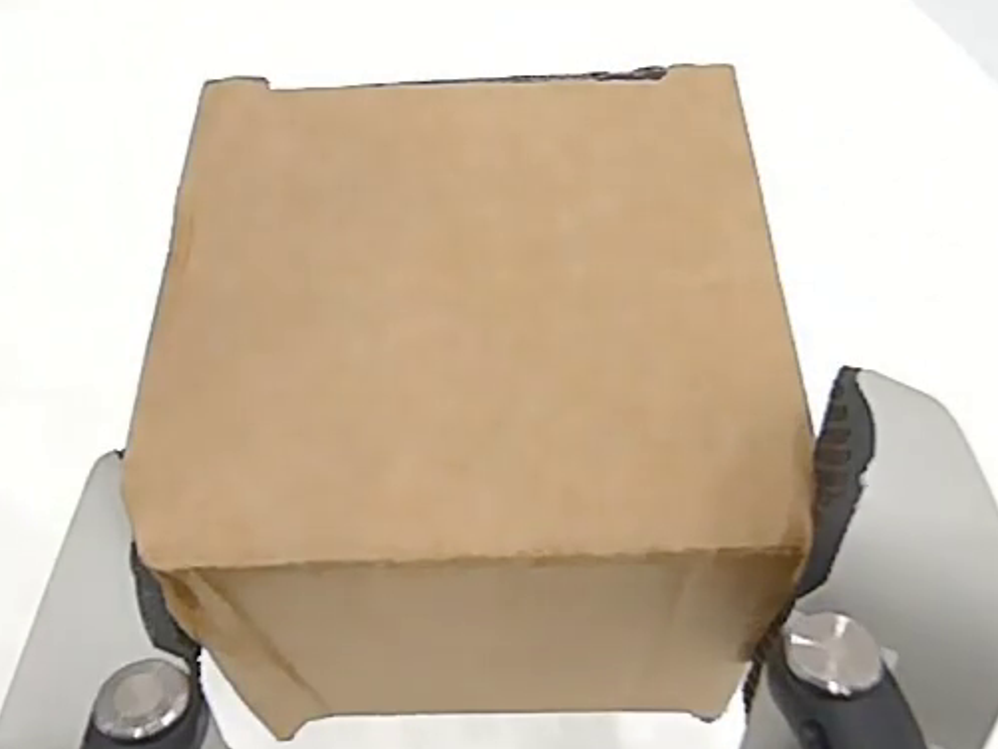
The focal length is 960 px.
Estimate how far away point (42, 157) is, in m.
0.377
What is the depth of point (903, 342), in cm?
35.4
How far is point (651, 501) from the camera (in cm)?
9.9
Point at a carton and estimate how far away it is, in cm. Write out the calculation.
Location: (472, 370)
Opposite edges: (133, 412), (805, 392)
Size in the image = √((805 − 133)² + (412 − 392)²) = 672 px
Actual size ≈ 7.3 cm
Depth = focal length × actual size / size in the image = 960 × 7.3 / 672 = 10.4 cm
